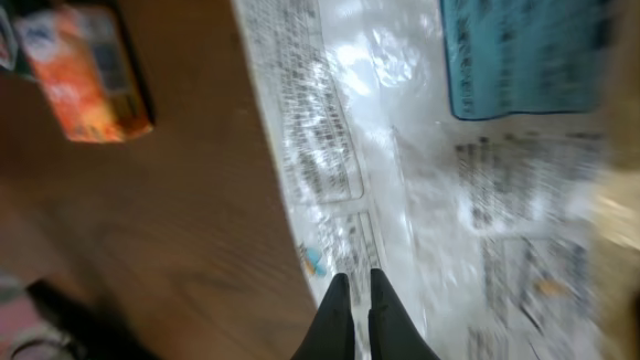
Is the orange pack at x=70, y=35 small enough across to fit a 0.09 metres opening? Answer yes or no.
yes
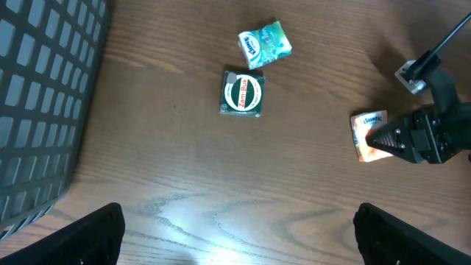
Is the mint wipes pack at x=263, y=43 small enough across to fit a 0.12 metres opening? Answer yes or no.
yes
